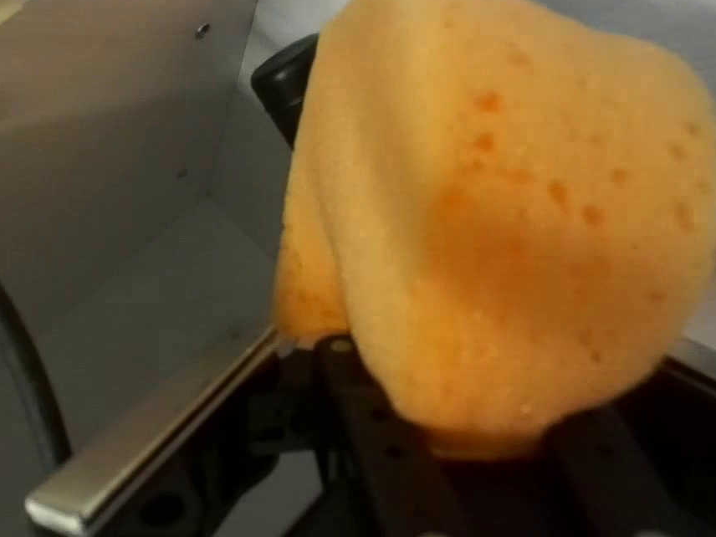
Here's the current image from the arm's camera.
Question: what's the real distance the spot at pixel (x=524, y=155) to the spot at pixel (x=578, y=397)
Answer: roughly 0.039 m

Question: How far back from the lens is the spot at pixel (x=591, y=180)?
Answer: Somewhere near 0.093 m.

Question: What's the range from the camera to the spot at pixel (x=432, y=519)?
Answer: Roughly 0.077 m from the viewpoint.

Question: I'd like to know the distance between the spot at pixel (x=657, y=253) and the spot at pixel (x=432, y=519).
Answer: roughly 0.051 m

